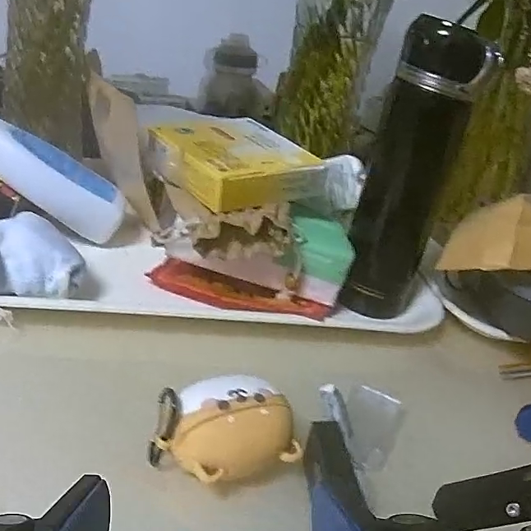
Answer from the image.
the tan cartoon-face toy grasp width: 5.3 cm.
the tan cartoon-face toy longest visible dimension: 7.7 cm.
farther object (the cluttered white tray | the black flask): The cluttered white tray.
